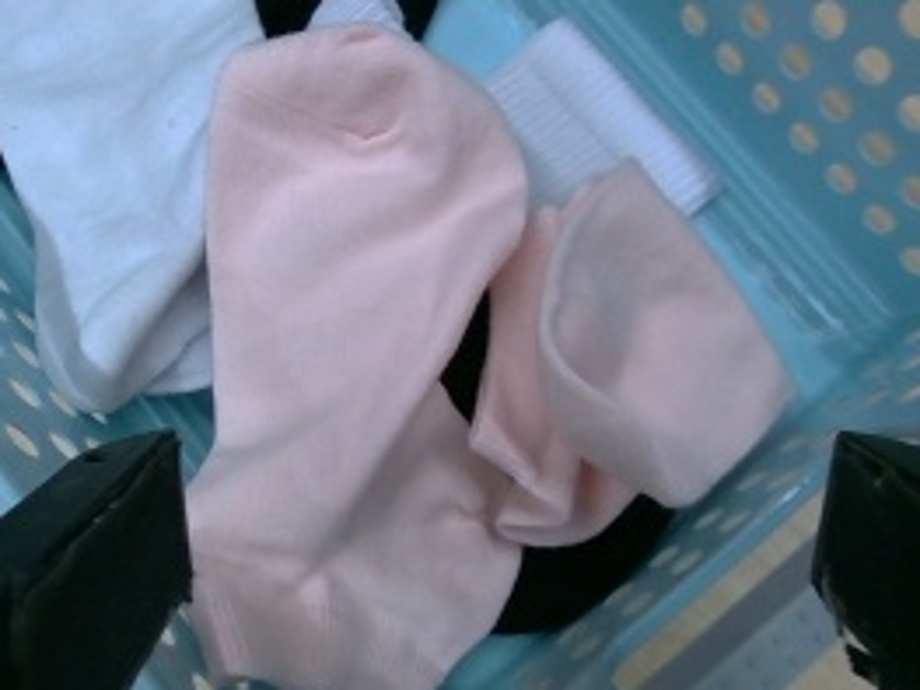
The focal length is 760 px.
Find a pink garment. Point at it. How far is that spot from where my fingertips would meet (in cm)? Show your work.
Where the fingertips would meet: pixel (496, 464), depth ≈ 11.2 cm
Pink garment: pixel (592, 295), depth ≈ 16.7 cm
Forward = object depth − fingertip depth = 16.7 − 11.2 = 5.5 cm
Right of the fingertips ≈ 2.6 cm
Down from the fingertips ≈ -3.4 cm
Distance = √(forward² + right² + down²) = √(5.5² + 2.6² + (-3.4)²) = 7.0 cm
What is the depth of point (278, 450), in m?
0.17
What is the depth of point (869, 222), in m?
0.20
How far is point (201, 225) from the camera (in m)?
0.18
